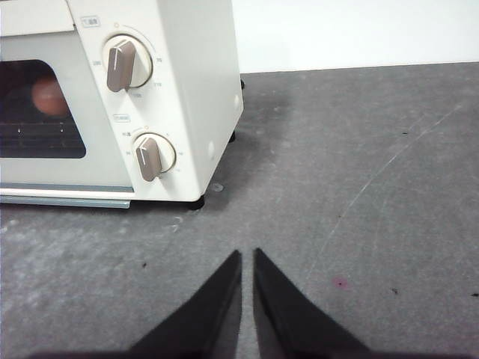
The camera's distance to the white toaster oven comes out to 10.3 inches.
